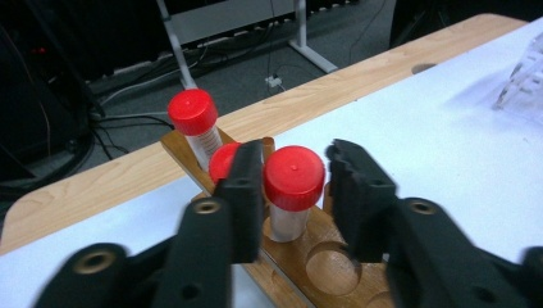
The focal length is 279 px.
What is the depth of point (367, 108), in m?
0.324
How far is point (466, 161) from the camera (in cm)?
25.5
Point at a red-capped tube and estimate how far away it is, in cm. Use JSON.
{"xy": [292, 193], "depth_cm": 7.9}
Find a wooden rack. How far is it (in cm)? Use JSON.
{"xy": [320, 263], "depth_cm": 10.4}
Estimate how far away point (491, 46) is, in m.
0.396
